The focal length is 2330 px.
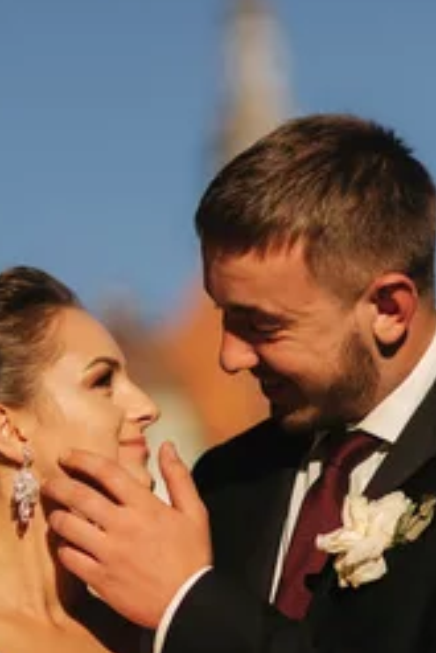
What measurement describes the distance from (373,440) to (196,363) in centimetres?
5066

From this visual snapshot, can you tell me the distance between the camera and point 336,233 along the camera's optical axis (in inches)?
164

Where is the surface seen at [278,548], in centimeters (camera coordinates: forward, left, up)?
(431, -11, -41)

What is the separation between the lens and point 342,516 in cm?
410

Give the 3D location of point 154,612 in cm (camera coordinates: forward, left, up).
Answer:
(380, 10, -47)

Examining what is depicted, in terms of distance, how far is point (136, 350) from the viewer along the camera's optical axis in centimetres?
4811

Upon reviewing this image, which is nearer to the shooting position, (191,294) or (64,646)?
(64,646)

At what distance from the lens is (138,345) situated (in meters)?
48.7

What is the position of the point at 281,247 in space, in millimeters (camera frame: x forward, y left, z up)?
(4167, -113, 141)

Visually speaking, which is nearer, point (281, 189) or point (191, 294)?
point (281, 189)

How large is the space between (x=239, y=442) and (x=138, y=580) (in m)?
0.91

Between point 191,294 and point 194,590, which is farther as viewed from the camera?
point 191,294

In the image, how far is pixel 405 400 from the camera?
417cm

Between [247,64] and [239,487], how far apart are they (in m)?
60.9

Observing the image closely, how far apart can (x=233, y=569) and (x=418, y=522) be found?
53 cm

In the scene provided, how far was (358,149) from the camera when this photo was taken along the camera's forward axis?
4.28 m

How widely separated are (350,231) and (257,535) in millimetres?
615

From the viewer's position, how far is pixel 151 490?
419cm

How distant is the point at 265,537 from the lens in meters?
4.34

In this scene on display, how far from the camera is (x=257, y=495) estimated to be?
447 centimetres

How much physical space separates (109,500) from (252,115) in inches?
2343
